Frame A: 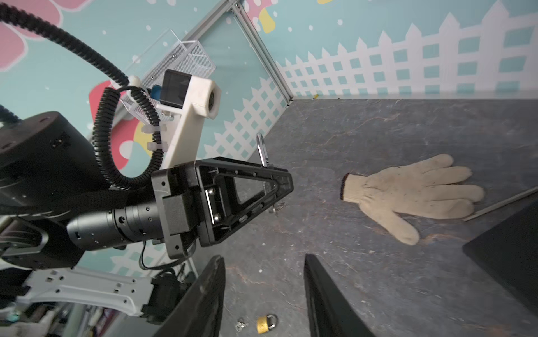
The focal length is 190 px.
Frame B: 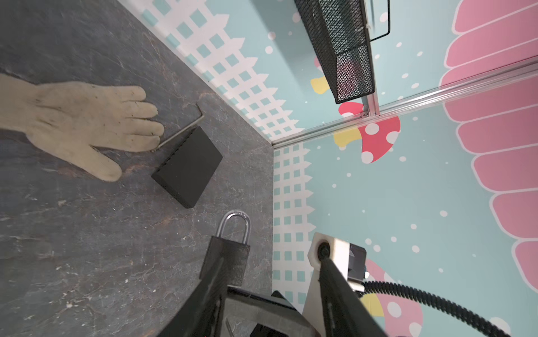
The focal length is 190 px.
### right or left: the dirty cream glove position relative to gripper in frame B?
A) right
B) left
B

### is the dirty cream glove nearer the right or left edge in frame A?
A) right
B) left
A

